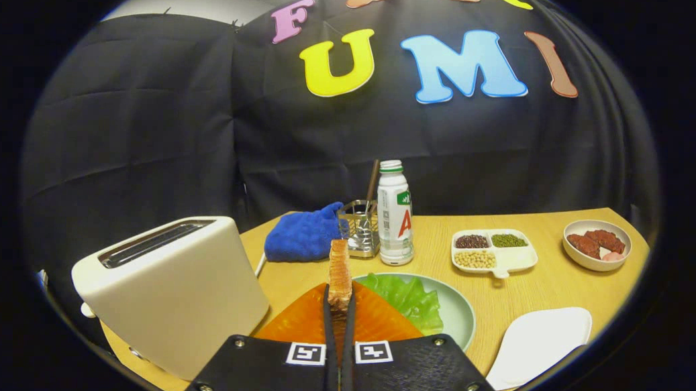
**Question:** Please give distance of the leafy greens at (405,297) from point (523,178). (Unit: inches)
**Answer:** 21.5 in

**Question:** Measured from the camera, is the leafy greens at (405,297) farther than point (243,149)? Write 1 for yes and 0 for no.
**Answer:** 0

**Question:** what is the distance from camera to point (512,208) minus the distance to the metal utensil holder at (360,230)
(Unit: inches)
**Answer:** 4.1 in

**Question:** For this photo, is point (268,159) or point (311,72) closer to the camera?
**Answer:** point (311,72)

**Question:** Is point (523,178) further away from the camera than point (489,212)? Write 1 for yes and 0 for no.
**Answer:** 0

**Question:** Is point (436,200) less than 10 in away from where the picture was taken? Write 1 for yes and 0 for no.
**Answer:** 0

